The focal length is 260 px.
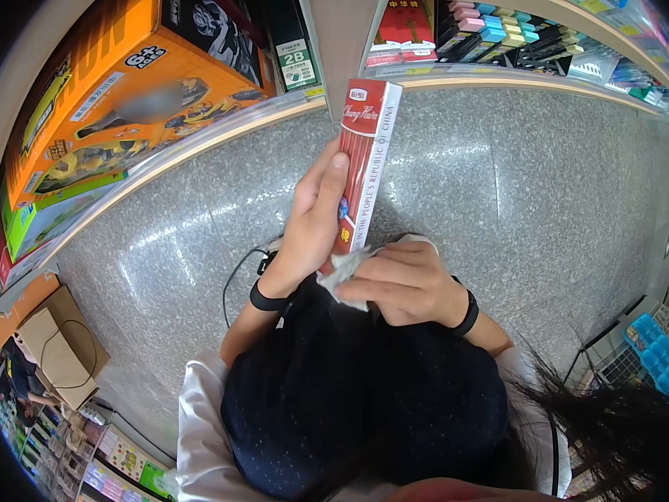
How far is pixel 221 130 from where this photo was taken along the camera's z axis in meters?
0.322

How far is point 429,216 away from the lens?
49.4 cm

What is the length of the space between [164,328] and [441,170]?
84.5cm

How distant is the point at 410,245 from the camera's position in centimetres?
21.7

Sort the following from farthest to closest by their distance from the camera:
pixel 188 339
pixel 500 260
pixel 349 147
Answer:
pixel 188 339, pixel 500 260, pixel 349 147

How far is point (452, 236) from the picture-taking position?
509mm

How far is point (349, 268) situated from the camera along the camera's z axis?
21.1 cm

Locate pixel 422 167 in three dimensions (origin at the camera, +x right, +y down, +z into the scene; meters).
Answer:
(0.169, -0.160, 0.456)

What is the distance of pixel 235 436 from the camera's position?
0.471 ft

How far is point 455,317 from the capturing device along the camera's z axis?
23.8cm

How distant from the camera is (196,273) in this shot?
0.551m

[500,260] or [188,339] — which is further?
[188,339]

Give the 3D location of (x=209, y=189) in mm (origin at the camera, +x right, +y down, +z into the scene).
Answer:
(-262, -126, 477)

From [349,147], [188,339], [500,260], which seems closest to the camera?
[349,147]

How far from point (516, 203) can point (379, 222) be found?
334 mm

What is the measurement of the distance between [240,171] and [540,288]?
83.4 cm

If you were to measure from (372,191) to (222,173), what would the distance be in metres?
0.399

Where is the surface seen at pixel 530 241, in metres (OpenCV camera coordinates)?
(0.489, -0.023, 0.506)

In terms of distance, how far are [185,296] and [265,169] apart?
0.389 m

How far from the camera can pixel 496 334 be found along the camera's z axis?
0.264m

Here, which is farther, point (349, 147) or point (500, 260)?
point (500, 260)

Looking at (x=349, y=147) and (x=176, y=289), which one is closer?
(x=349, y=147)

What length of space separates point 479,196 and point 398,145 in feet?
0.688
